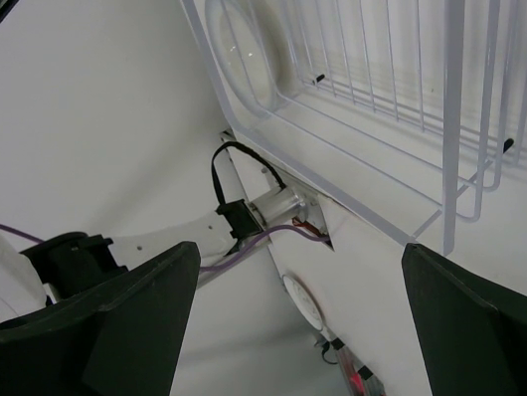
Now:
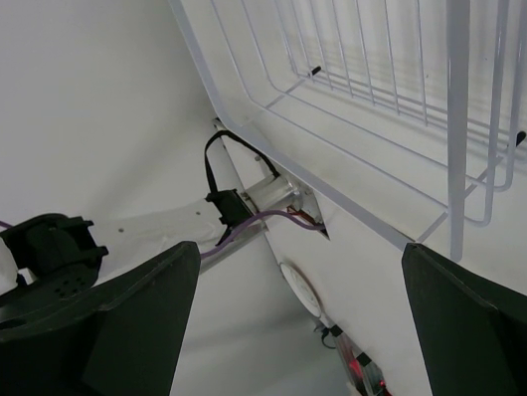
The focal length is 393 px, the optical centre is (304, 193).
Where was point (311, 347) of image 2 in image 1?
[312, 363]
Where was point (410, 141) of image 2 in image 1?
[409, 150]
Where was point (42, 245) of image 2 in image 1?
moved
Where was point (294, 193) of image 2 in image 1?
[300, 204]
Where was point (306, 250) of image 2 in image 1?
[309, 260]
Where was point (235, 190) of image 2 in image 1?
[242, 200]
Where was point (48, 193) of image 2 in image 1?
[59, 200]
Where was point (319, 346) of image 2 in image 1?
[320, 362]
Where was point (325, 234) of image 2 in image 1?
[330, 245]
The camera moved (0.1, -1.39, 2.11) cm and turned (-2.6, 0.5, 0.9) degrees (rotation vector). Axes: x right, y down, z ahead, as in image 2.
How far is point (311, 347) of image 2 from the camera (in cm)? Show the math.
Same point in image 1: (312, 363)
Lens distortion: small
With the camera's turn undone = (312, 363) rotated by (2.6, -0.5, -0.9) degrees = (311, 342)
Shift in y = 342 - 347 = -5 px, too small to triangulate
Depth ≈ 163.2 cm
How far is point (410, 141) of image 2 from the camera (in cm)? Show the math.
Same point in image 1: (409, 150)
Lens distortion: small
With the camera's turn undone = (409, 150) rotated by (2.6, -0.5, -0.9) degrees = (405, 130)
Shift in y = 130 - 141 = -11 px
Pixels from centre = 130 - 193 = -63 px
Depth = (focal length × move down - pixels from centre × move ahead) / shift = (393 × (-1.39) - (-63) × 2.11) / (-11) = (-546.27 - (-132.93)) / (-11) = -413.34 / (-11) = 37.6 cm
